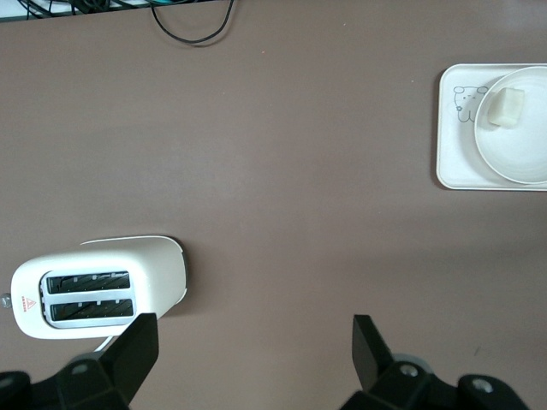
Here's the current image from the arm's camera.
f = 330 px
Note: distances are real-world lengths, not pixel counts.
Quick check: how far is the spot at pixel (113, 366) from the spot at pixel (508, 268)?
Answer: ~0.687 m
What's the spatial distance between the spot at pixel (71, 273) and the spot at pixel (86, 233)?
Answer: Estimated: 0.176 m.
Compute the depth of the spot at pixel (252, 205) in camera coordinates.
Answer: The spot at pixel (252, 205) sits about 0.622 m away.
Tell me if the spot at pixel (442, 373) is farther away than the spot at pixel (113, 366). Return a boolean.
Answer: true
Give me the depth of the spot at pixel (381, 130).
Answer: Its depth is about 0.603 m.
Does the spot at pixel (71, 273) or the spot at pixel (86, 233) sit farther from the camera?
Answer: I'd go with the spot at pixel (86, 233).
